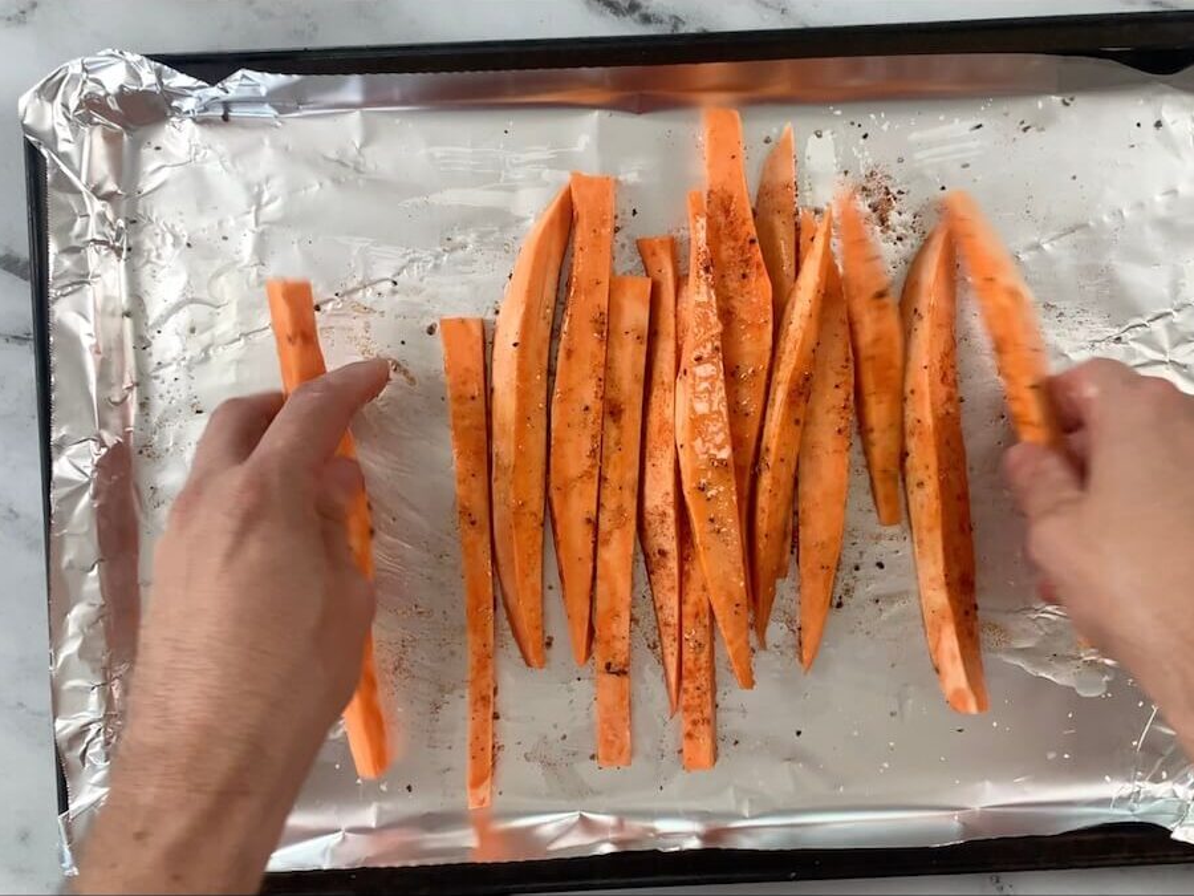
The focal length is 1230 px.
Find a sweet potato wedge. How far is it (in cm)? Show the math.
Pixel: (360, 523)
Opposite edges: (293, 284), (384, 771)
Size in the image = √((384 − 293)² + (771 − 284)²) = 495 px
Real size ≈ 15.7 cm
Distance = focal length × real size ÷ size in the image = 1230 × 15.7 ÷ 495 = 39.0 cm
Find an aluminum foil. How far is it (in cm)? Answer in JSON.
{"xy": [451, 223], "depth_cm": 40.2}
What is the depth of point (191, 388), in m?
0.402
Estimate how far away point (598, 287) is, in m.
0.384
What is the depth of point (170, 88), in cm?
39.9
